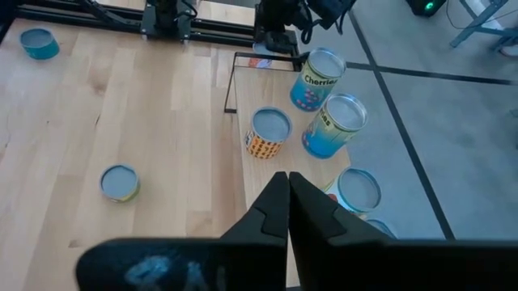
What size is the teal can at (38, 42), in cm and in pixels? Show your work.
Real size ~ 7.5 cm
Edges: (30, 29), (48, 58)
Apparent size = sqrt((48 - 30)**2 + (58 - 29)**2) = 34 px
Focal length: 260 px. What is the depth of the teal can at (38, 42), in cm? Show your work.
Depth = focal length * real size / apparent size = 260 * 7.5 / 34 = 57.4 cm
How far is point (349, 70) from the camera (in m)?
2.189
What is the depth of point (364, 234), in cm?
6.1
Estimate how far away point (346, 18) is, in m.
2.616
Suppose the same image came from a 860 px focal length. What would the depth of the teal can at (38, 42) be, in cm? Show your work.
Depth = focal length * real size / apparent size = 860 * 7.5 / 34 = 189.7 cm
